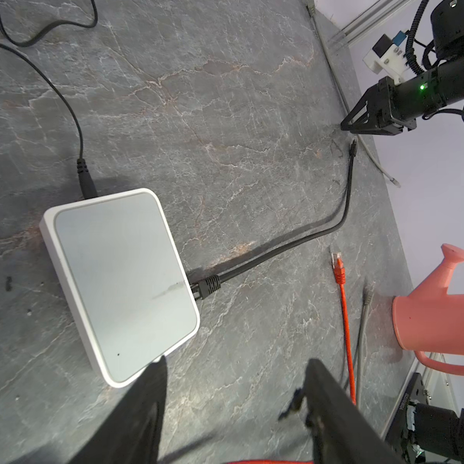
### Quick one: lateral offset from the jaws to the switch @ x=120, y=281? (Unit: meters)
left: 0.067

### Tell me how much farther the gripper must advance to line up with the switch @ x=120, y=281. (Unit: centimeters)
7.0

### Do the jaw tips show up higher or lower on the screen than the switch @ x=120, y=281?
lower

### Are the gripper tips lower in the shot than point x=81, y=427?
no

